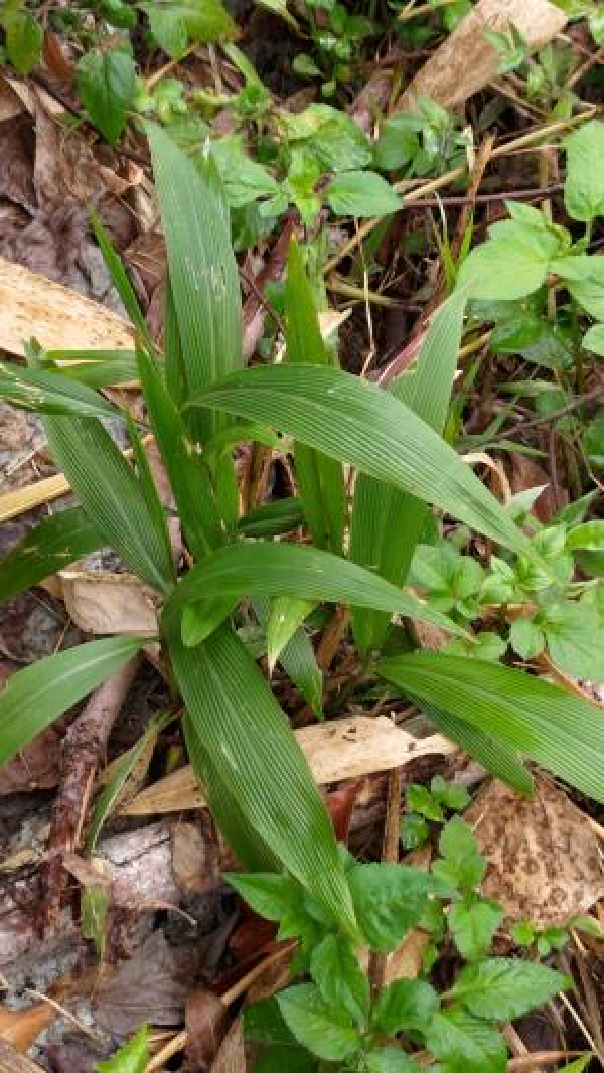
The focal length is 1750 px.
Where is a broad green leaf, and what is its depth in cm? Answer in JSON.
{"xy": [391, 504], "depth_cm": 88.2}
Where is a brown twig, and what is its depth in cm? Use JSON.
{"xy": [79, 782], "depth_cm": 90.4}
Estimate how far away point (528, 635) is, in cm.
88.1
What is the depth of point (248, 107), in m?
1.14
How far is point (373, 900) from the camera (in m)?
0.80
